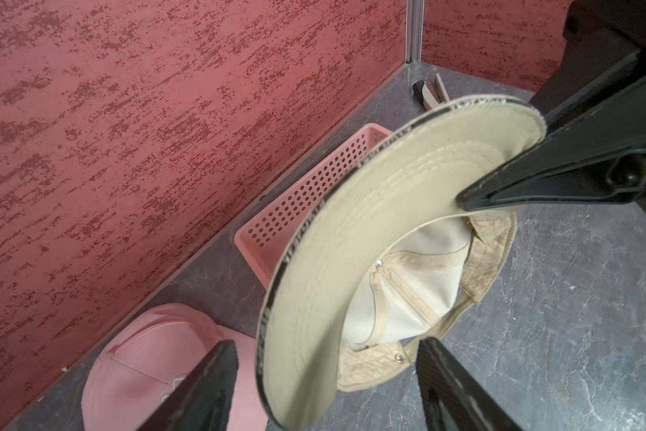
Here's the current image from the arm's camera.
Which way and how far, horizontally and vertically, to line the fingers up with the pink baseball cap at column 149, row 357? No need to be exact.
Left: 23 centimetres, then down: 24 centimetres.

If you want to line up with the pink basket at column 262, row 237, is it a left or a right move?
Left.

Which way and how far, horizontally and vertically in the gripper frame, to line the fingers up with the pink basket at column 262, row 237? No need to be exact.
Left: 12 centimetres, then down: 19 centimetres.

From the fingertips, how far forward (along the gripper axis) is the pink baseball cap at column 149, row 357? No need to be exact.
About 16 centimetres.

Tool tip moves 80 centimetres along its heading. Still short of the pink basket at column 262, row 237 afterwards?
No.

